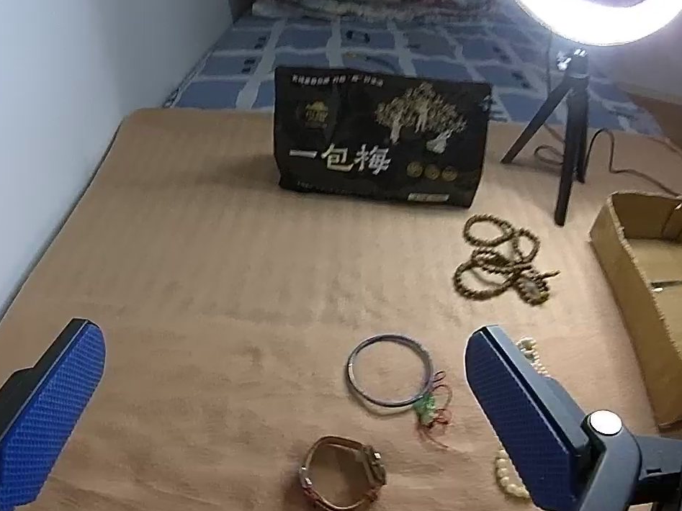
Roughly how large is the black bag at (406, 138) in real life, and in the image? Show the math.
Actual size ≈ 23.6 cm
Edge pixels: (274, 125), (485, 146)
Size in pixels = √((485 - 274)² + (146 - 125)²) = 212 px
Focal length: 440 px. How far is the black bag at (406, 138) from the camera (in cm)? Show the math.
Distance = focal length · actual size / size in pixels = 440 · 23.6 / 212 = 49.0 cm
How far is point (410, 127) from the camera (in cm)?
46.2
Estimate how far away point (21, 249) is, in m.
0.432
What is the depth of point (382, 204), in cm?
50.2
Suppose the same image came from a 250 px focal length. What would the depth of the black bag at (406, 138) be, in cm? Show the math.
Distance = focal length · actual size / size in pixels = 250 · 23.6 / 212 = 27.8 cm
